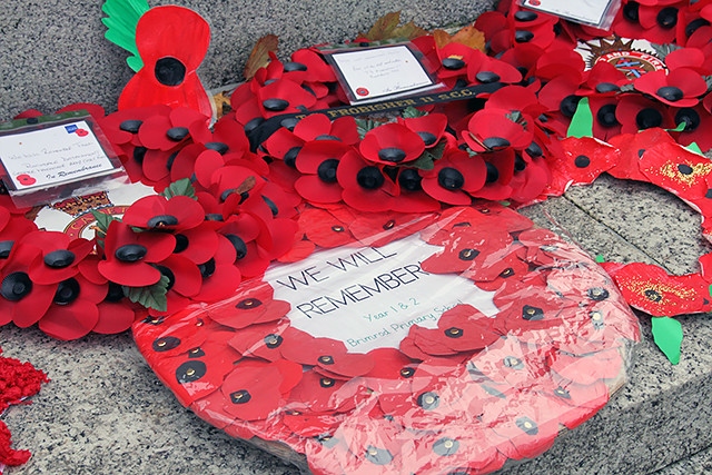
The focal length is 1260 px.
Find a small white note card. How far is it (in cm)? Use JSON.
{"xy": [382, 72], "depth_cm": 133.0}
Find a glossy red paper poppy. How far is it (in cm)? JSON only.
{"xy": [169, 60], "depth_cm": 126.2}
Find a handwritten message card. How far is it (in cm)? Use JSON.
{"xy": [372, 294], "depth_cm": 106.9}
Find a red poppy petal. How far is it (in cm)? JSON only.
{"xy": [70, 319], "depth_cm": 102.7}
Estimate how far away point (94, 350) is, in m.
1.038
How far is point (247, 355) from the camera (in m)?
0.992
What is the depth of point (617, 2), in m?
1.456
